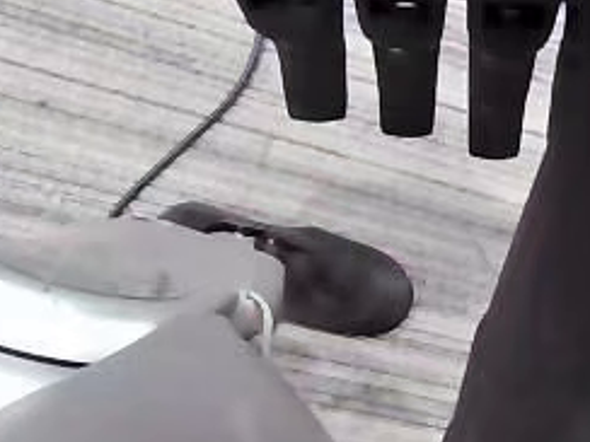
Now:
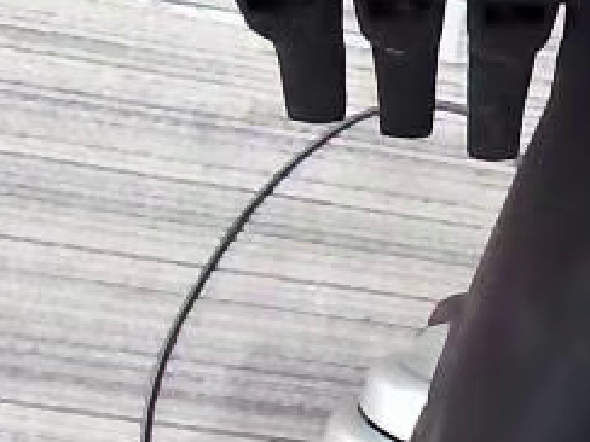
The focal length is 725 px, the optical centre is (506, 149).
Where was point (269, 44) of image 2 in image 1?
moved
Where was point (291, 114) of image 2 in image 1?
moved
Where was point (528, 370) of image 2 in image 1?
on the gripper
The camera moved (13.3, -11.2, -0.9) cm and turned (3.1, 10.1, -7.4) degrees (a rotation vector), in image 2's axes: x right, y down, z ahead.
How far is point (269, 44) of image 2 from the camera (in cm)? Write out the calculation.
In image 1: it moved, so can't triangulate
Depth: about 6.3 cm
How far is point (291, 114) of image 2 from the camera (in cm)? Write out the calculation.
In image 1: it moved, so can't triangulate
Depth: about 6.2 cm
